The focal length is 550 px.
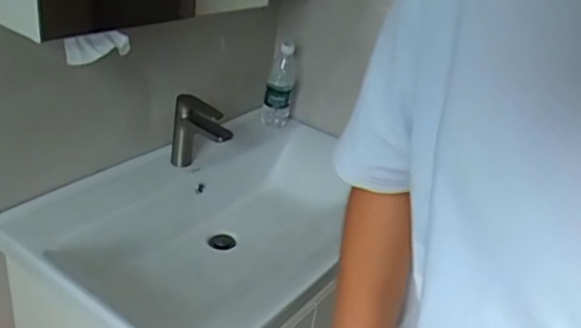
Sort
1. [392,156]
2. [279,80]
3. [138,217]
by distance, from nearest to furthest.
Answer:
1. [392,156]
2. [138,217]
3. [279,80]

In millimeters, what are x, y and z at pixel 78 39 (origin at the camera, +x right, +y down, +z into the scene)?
(-308, -181, 805)

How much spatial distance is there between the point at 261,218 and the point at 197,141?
22.7 centimetres

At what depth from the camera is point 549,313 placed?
25.9 centimetres

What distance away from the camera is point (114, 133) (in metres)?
1.18

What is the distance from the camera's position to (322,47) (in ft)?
4.37

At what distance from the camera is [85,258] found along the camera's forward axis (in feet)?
3.22

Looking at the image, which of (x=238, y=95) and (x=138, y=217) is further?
(x=238, y=95)

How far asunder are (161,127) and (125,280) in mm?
400

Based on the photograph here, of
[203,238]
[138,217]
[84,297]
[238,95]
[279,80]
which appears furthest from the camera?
[238,95]

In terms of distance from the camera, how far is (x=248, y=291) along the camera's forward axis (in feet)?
3.22

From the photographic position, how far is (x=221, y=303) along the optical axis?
3.112 feet

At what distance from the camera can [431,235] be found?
1.060ft

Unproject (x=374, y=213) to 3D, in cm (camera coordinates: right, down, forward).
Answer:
(7.1, 4.1, 46.3)

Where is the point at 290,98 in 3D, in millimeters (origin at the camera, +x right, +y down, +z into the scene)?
(1, -163, 1380)

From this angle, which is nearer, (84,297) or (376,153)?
(376,153)

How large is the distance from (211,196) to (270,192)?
16.4 centimetres

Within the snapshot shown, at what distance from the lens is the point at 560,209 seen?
0.815 feet

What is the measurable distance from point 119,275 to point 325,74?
67.7cm

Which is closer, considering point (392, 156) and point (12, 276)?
point (392, 156)

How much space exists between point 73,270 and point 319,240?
0.46 metres

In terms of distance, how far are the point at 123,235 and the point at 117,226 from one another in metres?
0.02

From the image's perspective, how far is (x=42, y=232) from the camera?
0.94 m
